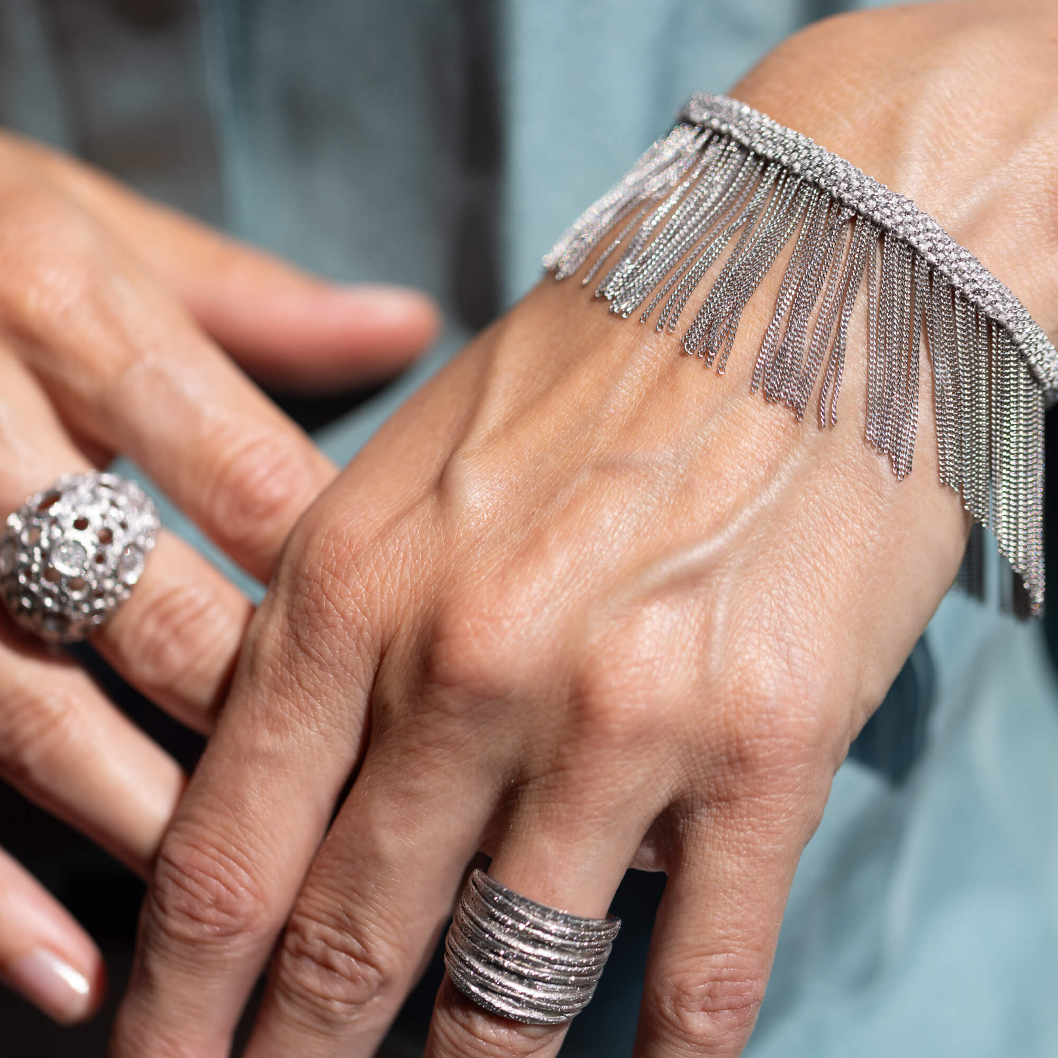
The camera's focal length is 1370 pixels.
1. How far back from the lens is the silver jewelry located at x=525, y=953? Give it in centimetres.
Somewhere near 17.5 cm.
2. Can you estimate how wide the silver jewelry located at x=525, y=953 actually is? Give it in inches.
About 0.8 in.
